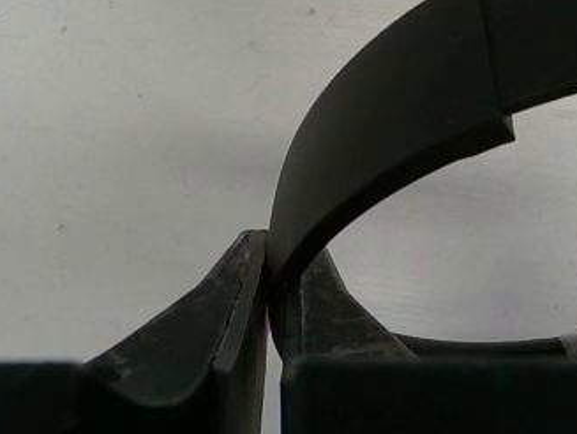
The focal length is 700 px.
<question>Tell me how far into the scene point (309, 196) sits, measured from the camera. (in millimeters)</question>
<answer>101 mm</answer>
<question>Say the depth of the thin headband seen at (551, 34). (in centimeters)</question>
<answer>7.8 cm</answer>
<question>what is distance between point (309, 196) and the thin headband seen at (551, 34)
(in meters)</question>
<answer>0.040 m</answer>
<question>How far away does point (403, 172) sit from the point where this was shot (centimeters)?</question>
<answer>8.5 cm</answer>
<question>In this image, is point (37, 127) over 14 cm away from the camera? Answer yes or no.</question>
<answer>yes</answer>
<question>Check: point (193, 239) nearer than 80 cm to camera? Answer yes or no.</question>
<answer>yes</answer>
